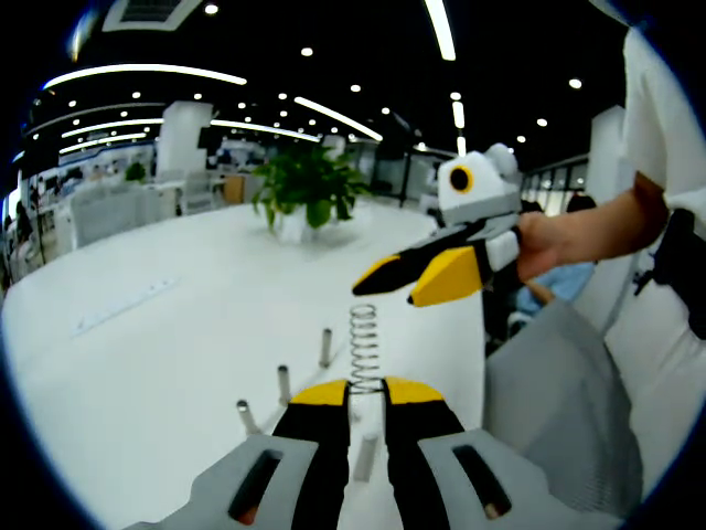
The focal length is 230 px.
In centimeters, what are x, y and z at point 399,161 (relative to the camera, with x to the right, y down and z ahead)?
(92.3, -256.2, 504.2)

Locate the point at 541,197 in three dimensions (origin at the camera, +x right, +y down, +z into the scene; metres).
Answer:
(3.963, -1.616, 3.831)

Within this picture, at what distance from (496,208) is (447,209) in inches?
2.12

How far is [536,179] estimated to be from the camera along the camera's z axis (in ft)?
13.45

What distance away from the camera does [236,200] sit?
12.245 ft

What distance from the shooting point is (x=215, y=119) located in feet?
12.68

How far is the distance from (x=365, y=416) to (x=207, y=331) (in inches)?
9.99

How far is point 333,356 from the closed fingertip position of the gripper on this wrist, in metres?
0.20

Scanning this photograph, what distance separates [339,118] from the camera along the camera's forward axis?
15.509 feet

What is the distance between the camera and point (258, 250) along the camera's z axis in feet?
1.99

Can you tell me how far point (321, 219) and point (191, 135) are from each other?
538.9 cm

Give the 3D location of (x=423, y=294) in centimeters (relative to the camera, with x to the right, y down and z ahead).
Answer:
(3.6, 1.3, 13.1)

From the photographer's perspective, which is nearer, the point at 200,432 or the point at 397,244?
the point at 200,432

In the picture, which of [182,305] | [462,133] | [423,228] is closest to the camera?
[182,305]

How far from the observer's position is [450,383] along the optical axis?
0.924ft

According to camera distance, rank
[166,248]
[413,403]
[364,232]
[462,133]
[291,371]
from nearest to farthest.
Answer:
[413,403] → [291,371] → [166,248] → [364,232] → [462,133]

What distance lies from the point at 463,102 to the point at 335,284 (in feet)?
14.49

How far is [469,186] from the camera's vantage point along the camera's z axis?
186 millimetres

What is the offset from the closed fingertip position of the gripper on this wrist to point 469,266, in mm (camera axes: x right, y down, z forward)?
(66, -61, 22)

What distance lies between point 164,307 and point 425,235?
41.09 inches

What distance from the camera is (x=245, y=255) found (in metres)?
0.56

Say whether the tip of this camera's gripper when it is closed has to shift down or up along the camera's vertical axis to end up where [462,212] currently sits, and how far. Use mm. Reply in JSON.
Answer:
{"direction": "up", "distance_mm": 114}

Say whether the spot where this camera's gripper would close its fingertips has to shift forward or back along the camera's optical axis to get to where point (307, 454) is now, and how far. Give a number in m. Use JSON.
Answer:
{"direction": "back", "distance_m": 0.067}

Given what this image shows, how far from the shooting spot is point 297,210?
0.66 meters

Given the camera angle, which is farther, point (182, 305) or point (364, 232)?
point (364, 232)

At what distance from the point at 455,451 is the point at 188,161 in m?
5.73

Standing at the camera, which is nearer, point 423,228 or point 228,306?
point 228,306
